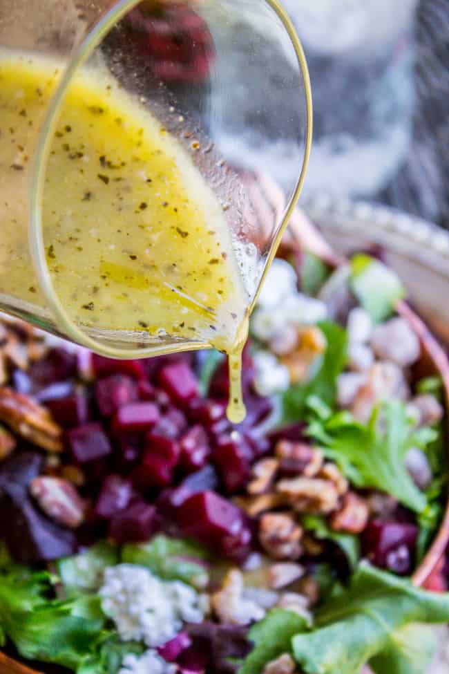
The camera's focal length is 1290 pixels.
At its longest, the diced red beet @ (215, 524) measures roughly 0.02 m.
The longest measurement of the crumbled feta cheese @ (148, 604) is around 0.03 m.
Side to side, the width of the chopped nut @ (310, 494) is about 0.01 m.
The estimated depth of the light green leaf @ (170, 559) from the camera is 0.35 m.
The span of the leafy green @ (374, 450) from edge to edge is 0.03 m.
